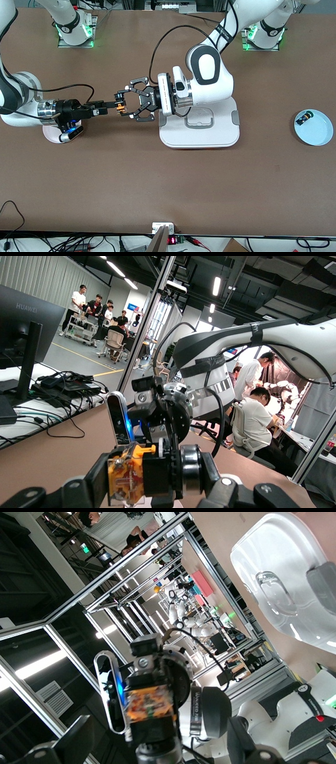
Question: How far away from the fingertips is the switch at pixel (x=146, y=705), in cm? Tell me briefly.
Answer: I estimate 12.2 centimeters.

